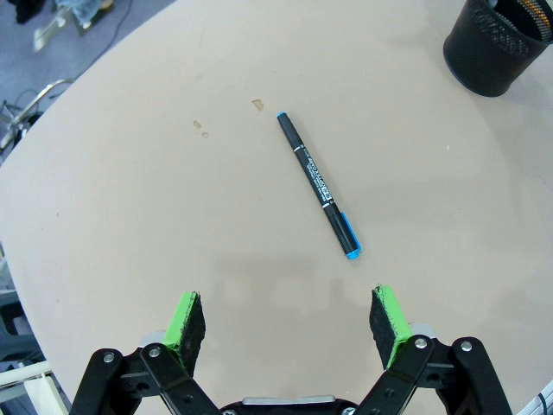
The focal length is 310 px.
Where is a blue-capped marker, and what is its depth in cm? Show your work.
Pixel: (318, 184)
Endpoints: (283, 112), (356, 257)
Size in the image = sqrt((356 - 283)^2 + (257 - 112)^2) = 162 px
Real size: about 13.2 cm
Depth = focal length * real size / size in the image = 310 * 13.2 / 162 = 25.3 cm
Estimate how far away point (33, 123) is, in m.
1.288
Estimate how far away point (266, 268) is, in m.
0.249
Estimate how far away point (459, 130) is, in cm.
23.7
